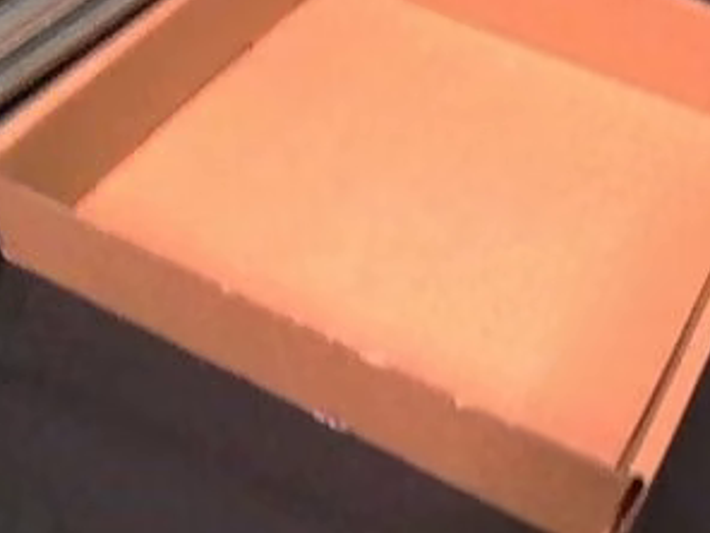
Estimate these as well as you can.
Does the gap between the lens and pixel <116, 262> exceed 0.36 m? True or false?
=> false
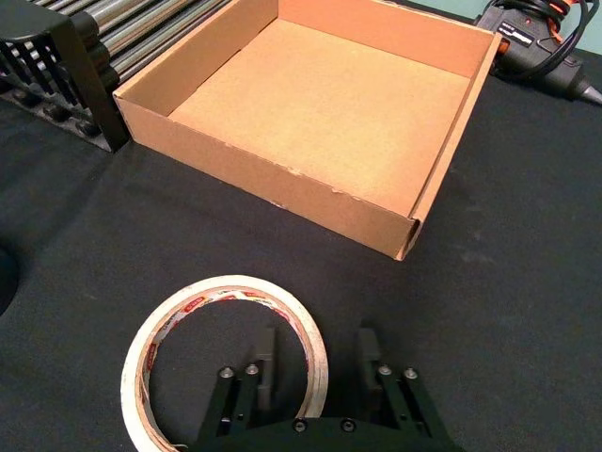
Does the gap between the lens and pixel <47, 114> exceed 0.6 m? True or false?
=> false
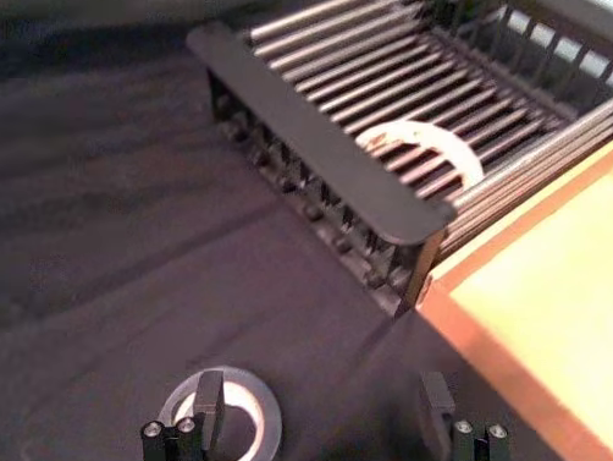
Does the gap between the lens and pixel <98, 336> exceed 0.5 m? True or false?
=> false
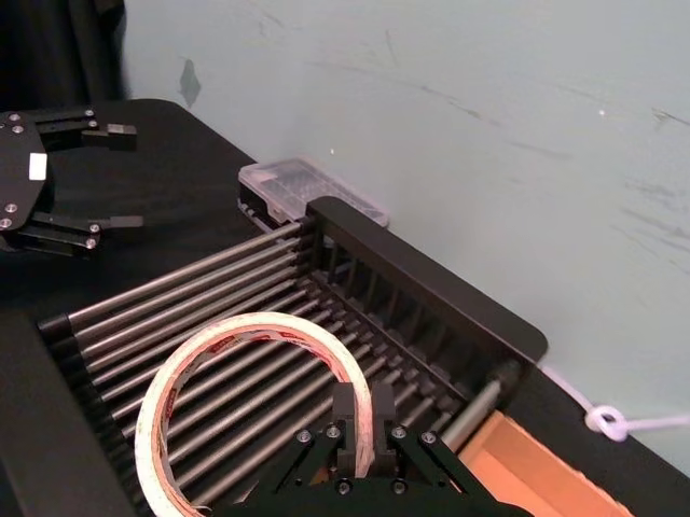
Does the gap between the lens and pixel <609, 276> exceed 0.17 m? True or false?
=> true
